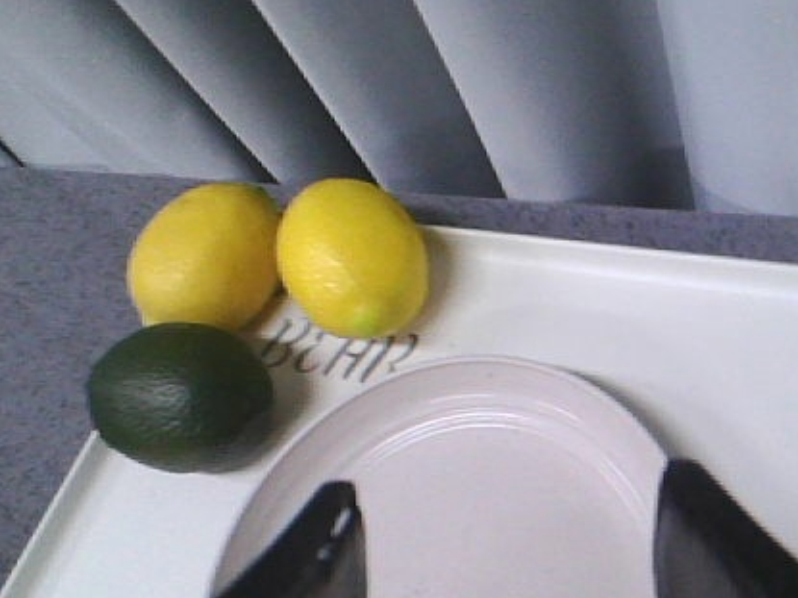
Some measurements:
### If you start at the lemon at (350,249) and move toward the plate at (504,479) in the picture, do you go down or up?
Down.

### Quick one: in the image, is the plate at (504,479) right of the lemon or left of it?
Right.

